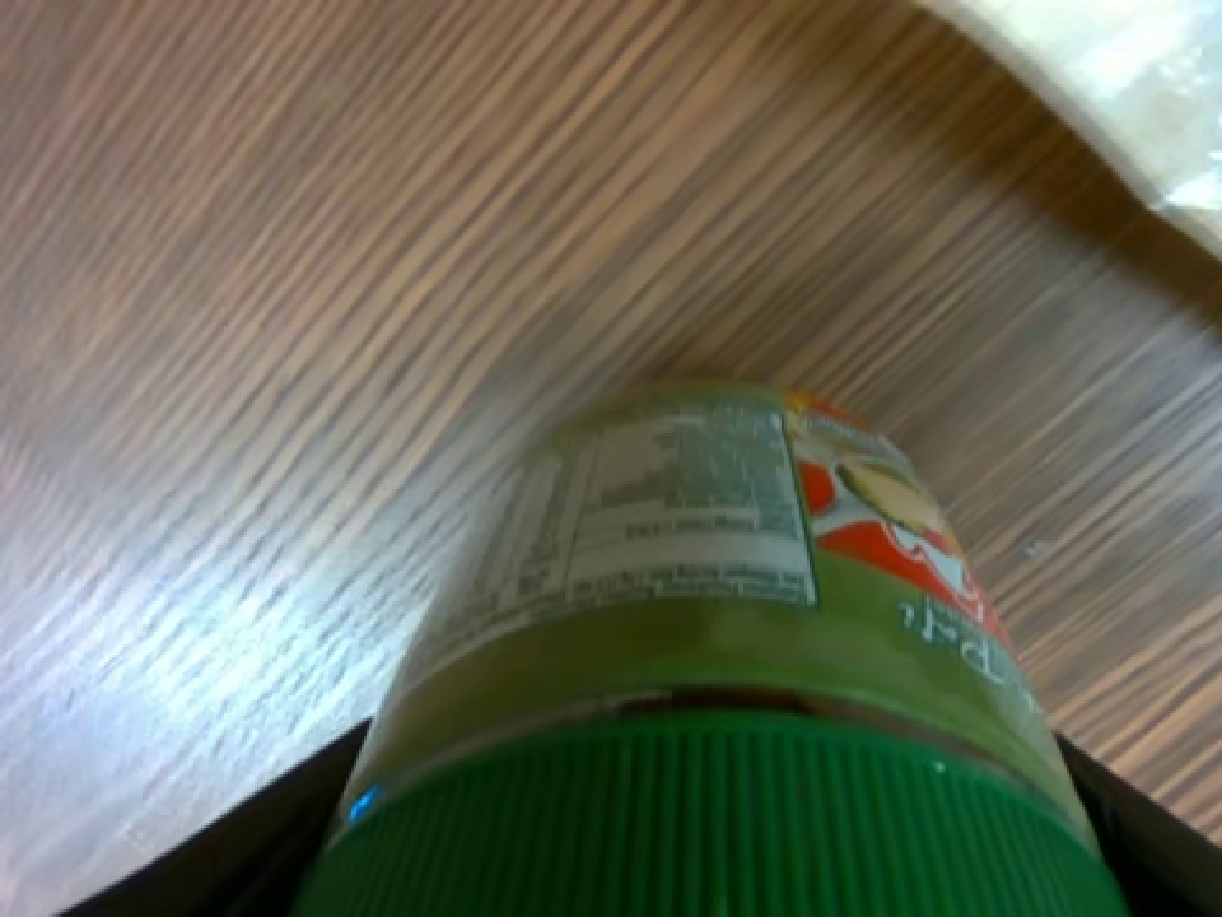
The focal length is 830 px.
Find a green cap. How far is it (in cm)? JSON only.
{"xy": [670, 813], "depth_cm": 5.2}
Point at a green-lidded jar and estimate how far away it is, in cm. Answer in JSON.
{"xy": [709, 724], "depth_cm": 5.7}
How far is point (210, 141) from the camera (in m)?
0.131
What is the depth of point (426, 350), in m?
0.136
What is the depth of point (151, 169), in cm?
13.3
